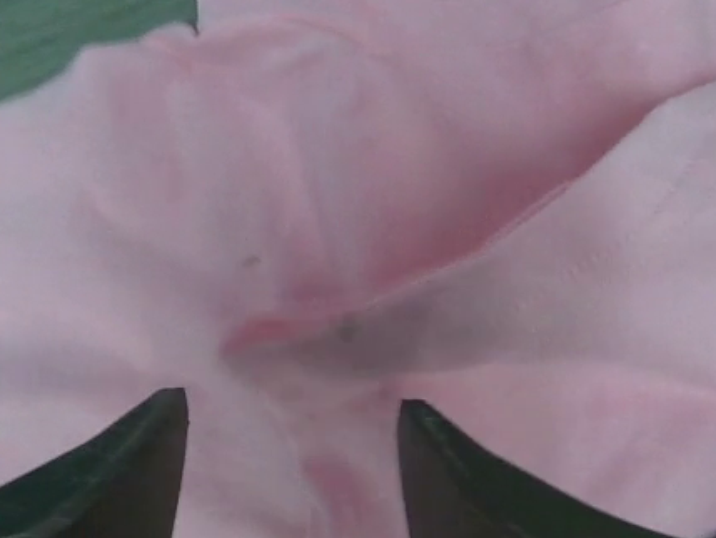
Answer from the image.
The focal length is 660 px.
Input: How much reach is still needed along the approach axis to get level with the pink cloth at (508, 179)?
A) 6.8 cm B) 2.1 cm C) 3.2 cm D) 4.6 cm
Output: A
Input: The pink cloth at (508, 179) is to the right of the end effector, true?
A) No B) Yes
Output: B
